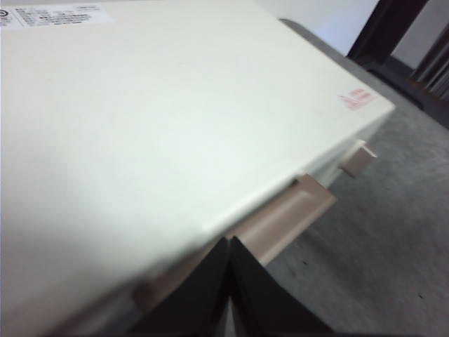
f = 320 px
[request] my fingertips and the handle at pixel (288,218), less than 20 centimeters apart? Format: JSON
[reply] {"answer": true}
